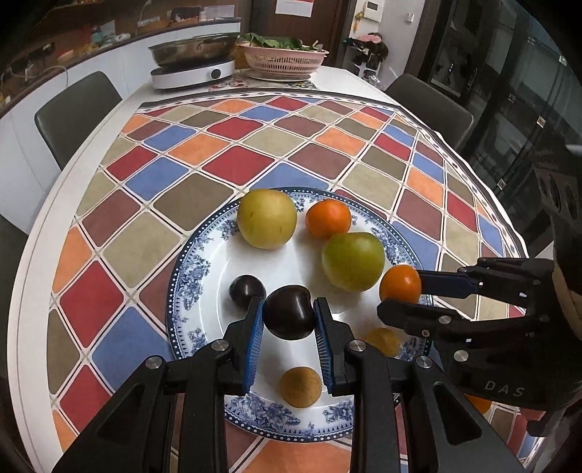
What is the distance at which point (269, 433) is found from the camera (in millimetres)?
103

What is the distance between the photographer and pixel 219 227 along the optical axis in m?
0.186

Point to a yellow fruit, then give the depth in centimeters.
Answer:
[266,218], 15.7 centimeters

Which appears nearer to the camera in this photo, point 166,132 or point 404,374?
point 404,374

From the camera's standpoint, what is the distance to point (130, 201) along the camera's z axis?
8.14 inches

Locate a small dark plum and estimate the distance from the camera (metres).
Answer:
(245, 289), 0.146 metres

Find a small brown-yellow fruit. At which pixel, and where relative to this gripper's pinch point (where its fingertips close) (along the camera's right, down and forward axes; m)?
(301,386), offset (0.008, 0.047, -0.018)

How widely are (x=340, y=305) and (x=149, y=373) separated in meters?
0.143

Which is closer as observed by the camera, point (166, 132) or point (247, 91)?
point (166, 132)

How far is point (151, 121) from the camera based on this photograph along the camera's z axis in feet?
1.053

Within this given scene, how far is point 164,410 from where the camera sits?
1.97 inches

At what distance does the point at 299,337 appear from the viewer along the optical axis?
0.109 meters

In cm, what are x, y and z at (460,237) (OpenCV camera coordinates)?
(23.1, -1.3, 23.6)

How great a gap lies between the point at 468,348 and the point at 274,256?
0.154 metres

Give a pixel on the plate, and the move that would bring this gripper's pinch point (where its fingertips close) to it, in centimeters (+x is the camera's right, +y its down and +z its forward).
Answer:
[185,291], offset (-7.6, -0.2, 2.1)

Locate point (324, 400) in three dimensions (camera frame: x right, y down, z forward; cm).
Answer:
(2.4, 10.3, 12.4)

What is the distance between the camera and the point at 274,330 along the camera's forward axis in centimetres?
10.7

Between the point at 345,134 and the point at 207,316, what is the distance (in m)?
0.340

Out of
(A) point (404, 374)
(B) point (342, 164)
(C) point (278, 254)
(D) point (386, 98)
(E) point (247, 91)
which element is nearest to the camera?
(A) point (404, 374)

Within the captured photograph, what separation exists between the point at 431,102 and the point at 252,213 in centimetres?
73.2

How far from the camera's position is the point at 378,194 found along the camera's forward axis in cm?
25.4
